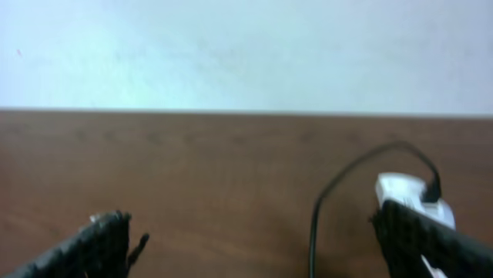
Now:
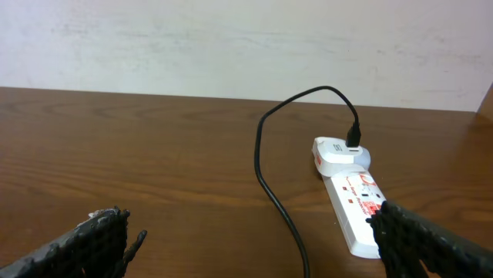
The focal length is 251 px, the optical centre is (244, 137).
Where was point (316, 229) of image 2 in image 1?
out of view
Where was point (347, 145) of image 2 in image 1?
[422, 200]
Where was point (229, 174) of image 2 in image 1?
[279, 221]
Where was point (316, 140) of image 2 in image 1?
[382, 181]
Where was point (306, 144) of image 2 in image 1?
[369, 177]
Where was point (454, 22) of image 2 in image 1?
out of view
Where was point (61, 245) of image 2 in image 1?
on the gripper
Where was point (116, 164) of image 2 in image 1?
[166, 206]
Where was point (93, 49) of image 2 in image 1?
[138, 70]
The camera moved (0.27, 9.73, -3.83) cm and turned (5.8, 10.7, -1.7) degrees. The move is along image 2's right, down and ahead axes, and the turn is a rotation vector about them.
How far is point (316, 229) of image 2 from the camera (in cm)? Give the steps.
Match in image 1: out of view, so can't triangulate
Estimated depth ≈ 29.6 cm
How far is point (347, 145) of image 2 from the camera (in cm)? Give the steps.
Match in image 1: (422, 200)
Lens distortion: small
Corrected for the turn = (422, 200) rotated by (-5.8, -10.7, 1.7) degrees = (361, 224)
Disparity in y = 224 - 145 = 79 px
Pixels from centre = 224 - 137 = 87 px
Depth = (focal length * move down - pixels from centre * move ahead) / disparity = (251 * 9.73 - 87 * (-3.83)) / 79 = (2442.23 - (-333.21)) / 79 = 2775.44 / 79 = 35.1 cm
